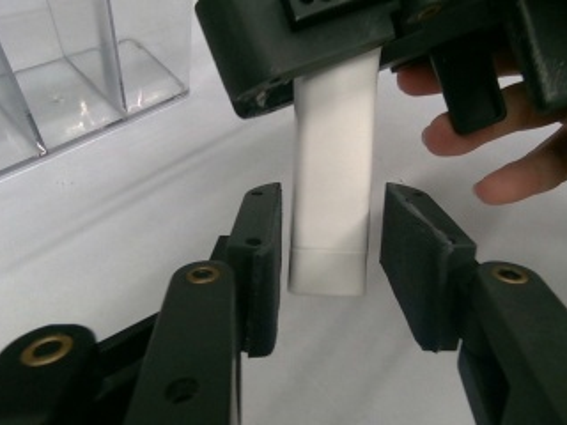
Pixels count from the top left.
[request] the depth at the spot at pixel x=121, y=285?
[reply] Looks like 157mm.
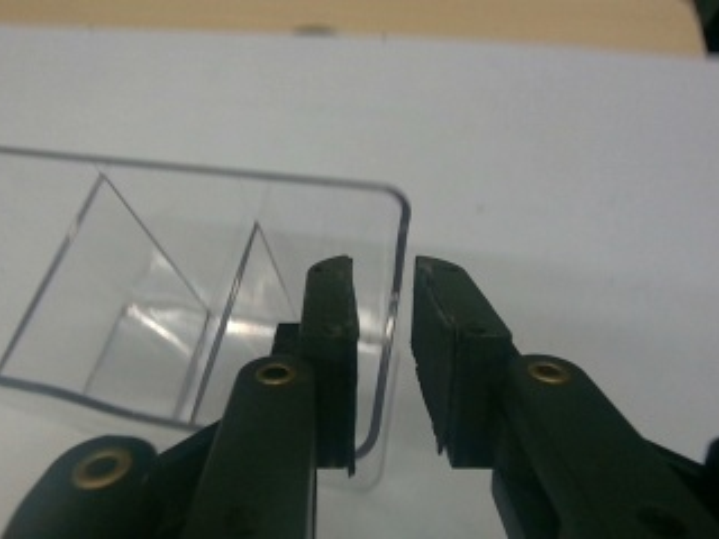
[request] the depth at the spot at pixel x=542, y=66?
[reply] Looks like 290mm.
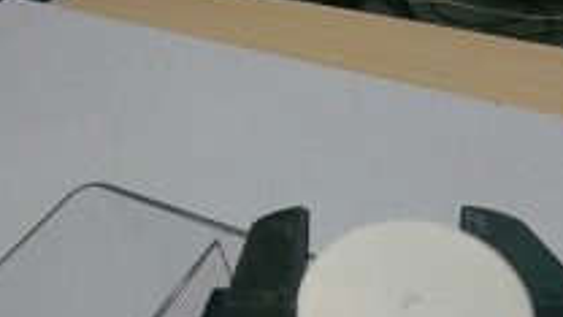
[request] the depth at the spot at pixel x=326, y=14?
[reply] Looks like 458mm.
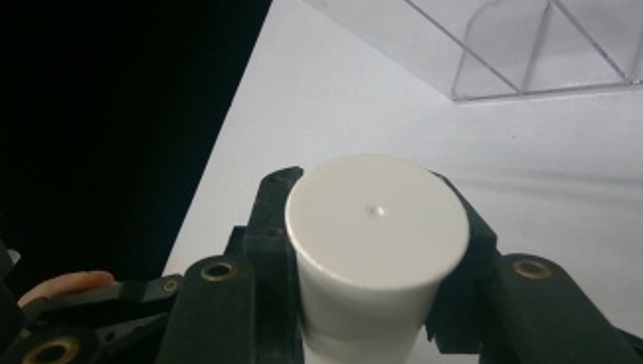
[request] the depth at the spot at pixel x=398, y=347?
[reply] Looks like 81mm.
